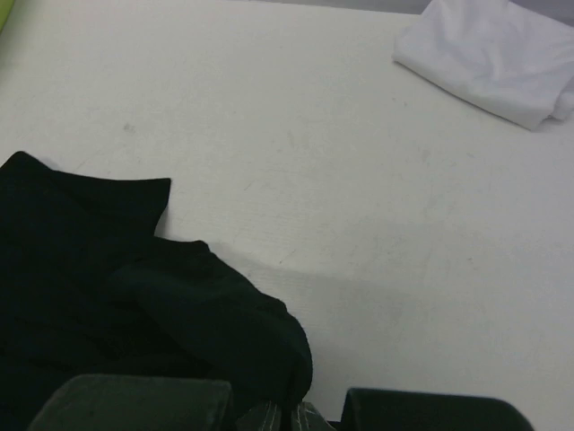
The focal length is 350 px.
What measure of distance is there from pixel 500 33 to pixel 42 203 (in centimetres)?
55.4

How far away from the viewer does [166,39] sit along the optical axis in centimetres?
44.5

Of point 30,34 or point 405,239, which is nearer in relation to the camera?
point 405,239

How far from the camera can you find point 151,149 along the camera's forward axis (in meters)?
0.40

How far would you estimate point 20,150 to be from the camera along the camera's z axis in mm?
392

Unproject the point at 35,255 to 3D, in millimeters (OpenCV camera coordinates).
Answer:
(-264, 44, 369)

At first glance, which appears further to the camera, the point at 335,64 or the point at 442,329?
the point at 335,64

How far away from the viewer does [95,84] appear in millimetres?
430

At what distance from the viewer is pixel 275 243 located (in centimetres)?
37.0

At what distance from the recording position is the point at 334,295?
0.35m

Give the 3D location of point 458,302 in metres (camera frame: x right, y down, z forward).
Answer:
(0.172, 0.087, 0.347)

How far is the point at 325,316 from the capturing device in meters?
0.35

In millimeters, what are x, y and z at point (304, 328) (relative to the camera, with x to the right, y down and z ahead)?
(19, 111, 345)

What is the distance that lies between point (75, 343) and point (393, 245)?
333 millimetres

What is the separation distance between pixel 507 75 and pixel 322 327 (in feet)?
1.15

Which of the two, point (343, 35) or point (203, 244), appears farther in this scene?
point (343, 35)

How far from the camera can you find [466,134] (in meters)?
0.40

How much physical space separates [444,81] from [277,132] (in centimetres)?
20.4

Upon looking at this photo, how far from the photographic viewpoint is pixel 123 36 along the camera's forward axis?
449 millimetres

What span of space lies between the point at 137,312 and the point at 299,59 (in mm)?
338

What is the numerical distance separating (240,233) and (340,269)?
0.361 feet
